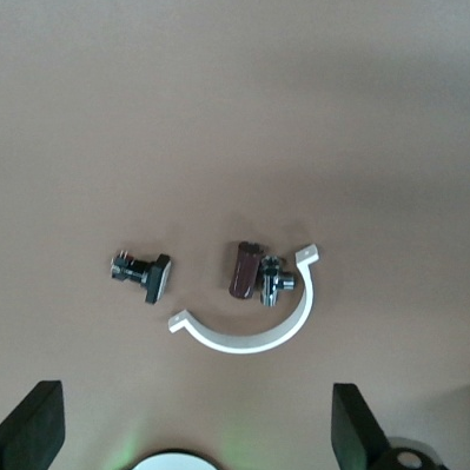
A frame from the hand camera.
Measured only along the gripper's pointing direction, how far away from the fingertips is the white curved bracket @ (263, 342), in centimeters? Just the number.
39.2
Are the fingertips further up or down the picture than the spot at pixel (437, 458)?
up
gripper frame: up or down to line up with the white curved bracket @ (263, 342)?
down
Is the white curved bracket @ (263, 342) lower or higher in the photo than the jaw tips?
higher
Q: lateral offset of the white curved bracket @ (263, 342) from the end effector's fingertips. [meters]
right by 0.055
